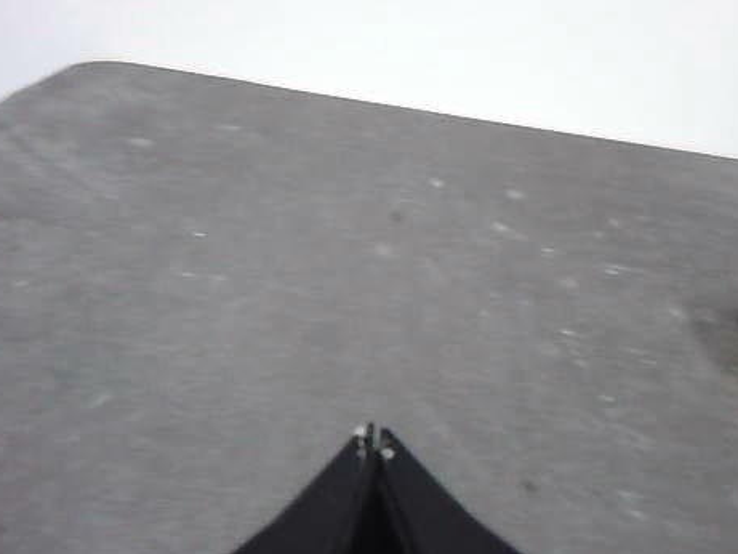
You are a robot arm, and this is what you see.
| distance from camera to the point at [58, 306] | 371 mm. |
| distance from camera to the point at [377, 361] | 365 mm. |
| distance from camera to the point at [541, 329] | 414 mm. |
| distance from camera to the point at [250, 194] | 519 mm. |
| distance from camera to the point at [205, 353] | 353 mm. |
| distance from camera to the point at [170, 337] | 359 mm. |
